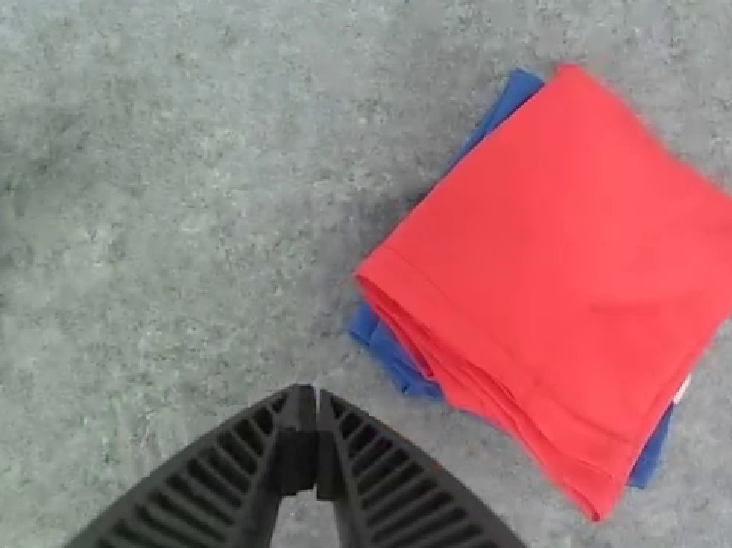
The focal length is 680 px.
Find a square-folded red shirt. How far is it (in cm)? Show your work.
Pixel: (559, 283)
Edges: (447, 176), (683, 378)
Size in the image = √((683 − 447)² + (378 − 176)²) = 311 px
True size ≈ 14.3 cm
Distance = focal length × true size ÷ size in the image = 680 × 14.3 ÷ 311 = 31.3 cm
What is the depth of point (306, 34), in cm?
34.4
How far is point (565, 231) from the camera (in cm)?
31.5
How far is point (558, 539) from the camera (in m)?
0.334
